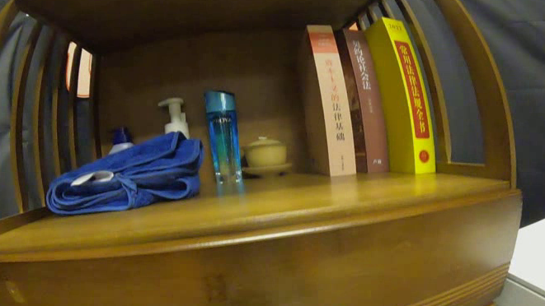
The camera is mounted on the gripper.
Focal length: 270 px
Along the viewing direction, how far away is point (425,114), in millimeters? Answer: around 330 mm
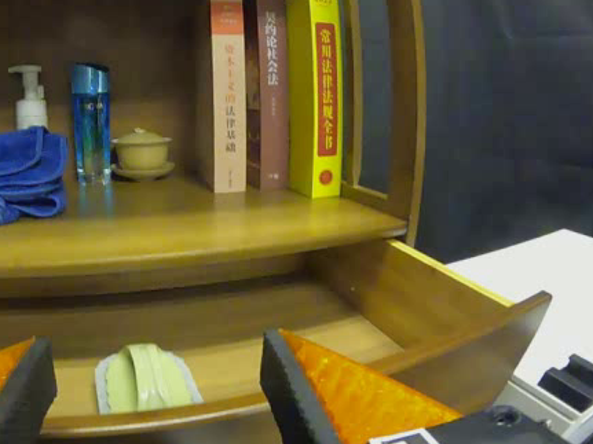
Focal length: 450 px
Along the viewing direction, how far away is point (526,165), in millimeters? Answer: around 1310 mm
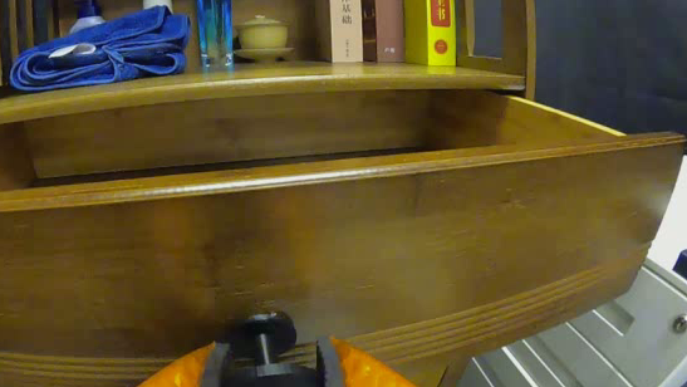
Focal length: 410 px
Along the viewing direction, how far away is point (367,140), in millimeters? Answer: around 499 mm
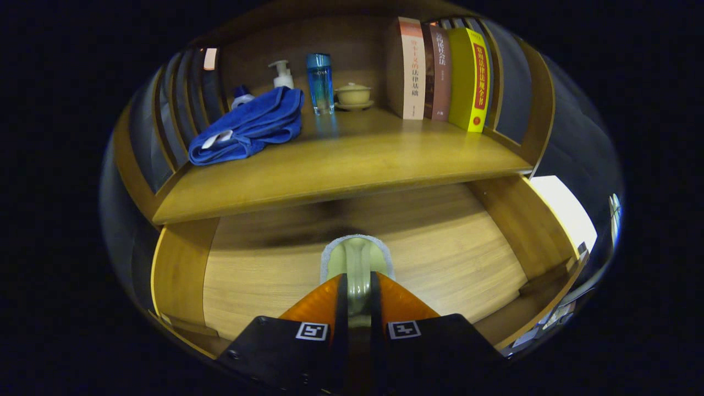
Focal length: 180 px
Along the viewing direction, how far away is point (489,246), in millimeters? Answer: around 218 mm
